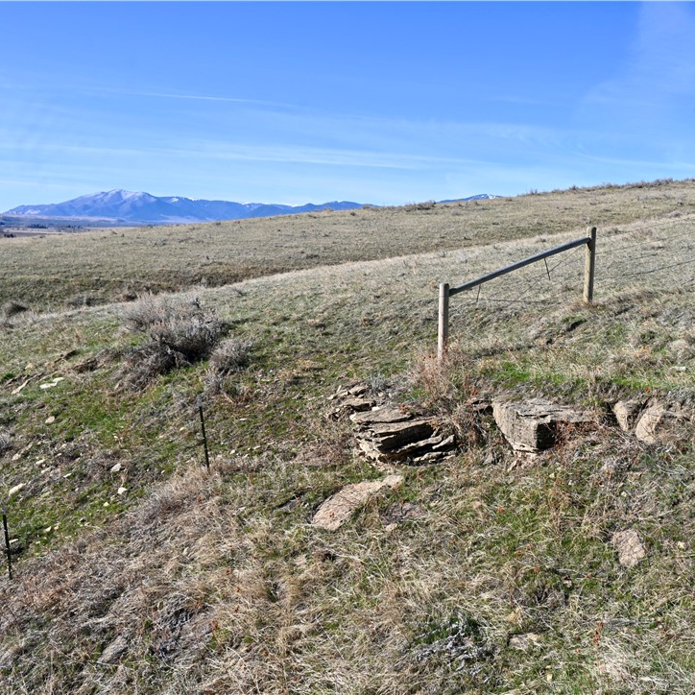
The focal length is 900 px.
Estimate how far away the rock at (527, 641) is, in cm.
860.4
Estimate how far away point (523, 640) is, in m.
8.554
